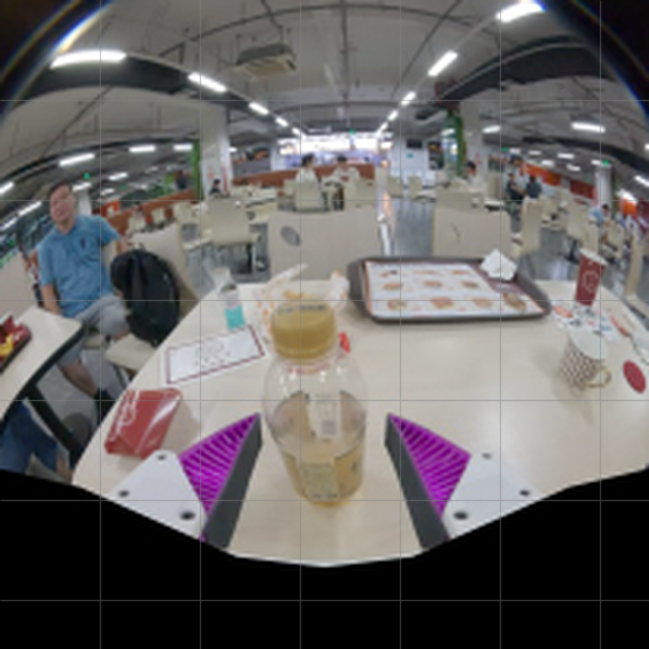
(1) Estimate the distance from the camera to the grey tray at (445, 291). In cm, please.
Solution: 51.5 cm.
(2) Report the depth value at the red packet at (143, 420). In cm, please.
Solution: 25.7 cm.
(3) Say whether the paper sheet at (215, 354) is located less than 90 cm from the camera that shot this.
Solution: Yes.
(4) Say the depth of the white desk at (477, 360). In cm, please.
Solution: 34.4 cm.
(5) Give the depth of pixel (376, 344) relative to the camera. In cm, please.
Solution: 40.1 cm.
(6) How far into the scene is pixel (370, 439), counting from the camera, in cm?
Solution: 26.3 cm.
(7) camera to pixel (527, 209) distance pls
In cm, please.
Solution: 142.6 cm.
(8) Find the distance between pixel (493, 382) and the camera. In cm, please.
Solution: 30.4 cm.
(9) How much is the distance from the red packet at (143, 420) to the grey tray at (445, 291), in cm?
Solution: 55.5 cm.
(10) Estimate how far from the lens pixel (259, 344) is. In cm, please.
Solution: 42.0 cm.
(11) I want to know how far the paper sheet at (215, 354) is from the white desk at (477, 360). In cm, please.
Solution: 39.1 cm.
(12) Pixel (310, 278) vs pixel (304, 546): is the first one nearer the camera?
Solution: No.
